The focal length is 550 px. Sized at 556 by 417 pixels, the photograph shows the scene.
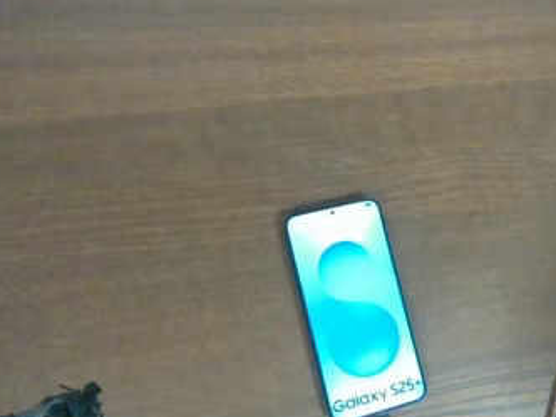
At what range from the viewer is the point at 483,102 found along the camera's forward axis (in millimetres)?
449

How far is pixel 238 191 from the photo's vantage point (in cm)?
42.2

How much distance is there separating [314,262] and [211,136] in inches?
4.85

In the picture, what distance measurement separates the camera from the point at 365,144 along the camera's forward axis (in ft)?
1.429

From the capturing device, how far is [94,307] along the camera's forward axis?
401mm

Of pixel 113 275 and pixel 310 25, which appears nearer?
pixel 113 275

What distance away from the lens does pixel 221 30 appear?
0.446m

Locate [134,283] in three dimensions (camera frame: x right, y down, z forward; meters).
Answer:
(-0.100, 0.054, 0.406)

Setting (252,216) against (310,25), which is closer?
(252,216)

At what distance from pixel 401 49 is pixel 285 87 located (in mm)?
104

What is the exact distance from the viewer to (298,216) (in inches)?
16.26

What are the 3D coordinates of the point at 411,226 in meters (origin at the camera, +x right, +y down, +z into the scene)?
(0.106, 0.015, 0.425)

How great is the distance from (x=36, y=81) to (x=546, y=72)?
1.354 feet

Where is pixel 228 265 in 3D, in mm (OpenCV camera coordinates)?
(-35, 42, 411)

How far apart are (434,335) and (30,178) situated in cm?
31.8

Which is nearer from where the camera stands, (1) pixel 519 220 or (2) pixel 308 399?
(2) pixel 308 399

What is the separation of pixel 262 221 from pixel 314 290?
0.065 metres

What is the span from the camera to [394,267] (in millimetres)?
412

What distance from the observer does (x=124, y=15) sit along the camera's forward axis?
443 mm

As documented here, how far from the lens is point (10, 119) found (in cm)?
42.3

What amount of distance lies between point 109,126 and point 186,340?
0.167 m
